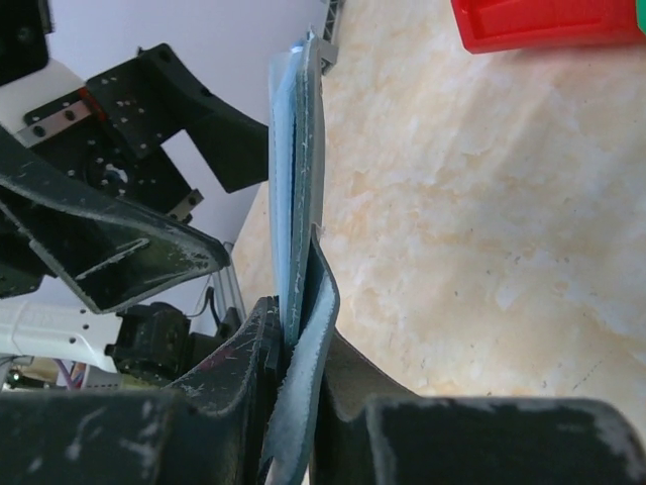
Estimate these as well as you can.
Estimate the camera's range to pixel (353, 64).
0.540 metres
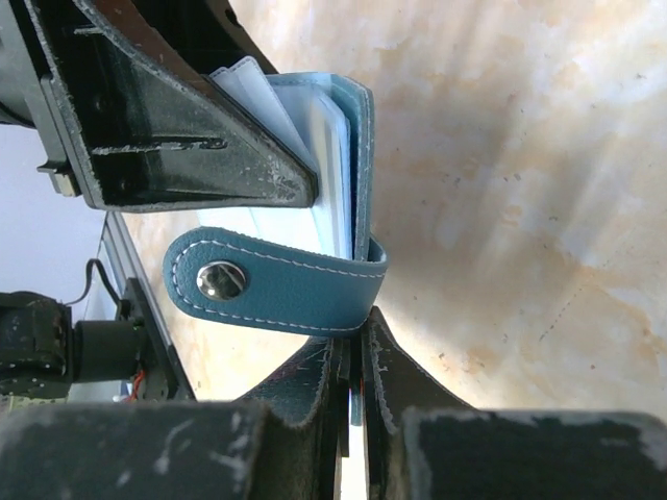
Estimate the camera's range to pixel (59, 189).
0.183 metres
